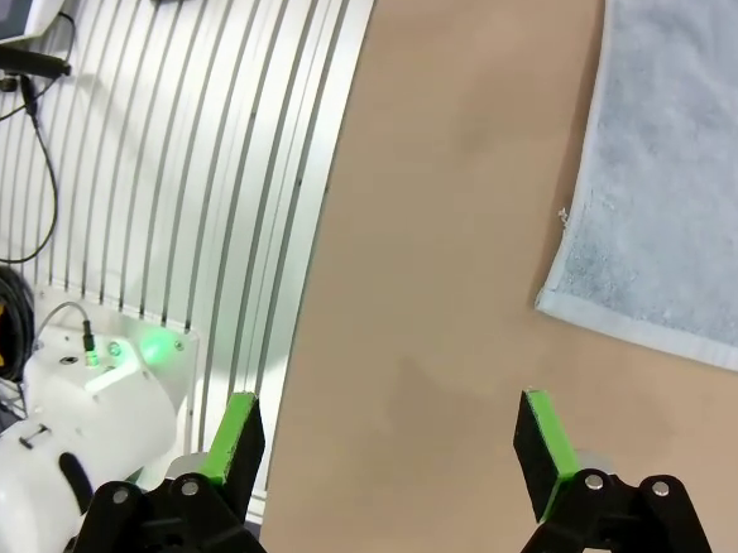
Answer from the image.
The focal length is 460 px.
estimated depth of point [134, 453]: 409mm
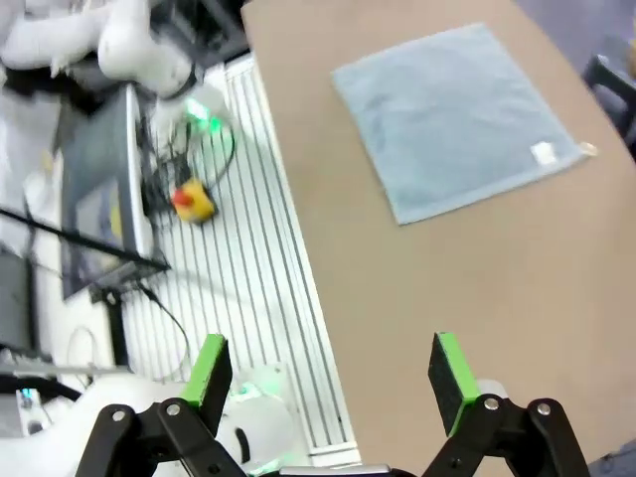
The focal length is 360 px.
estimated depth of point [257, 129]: 835mm
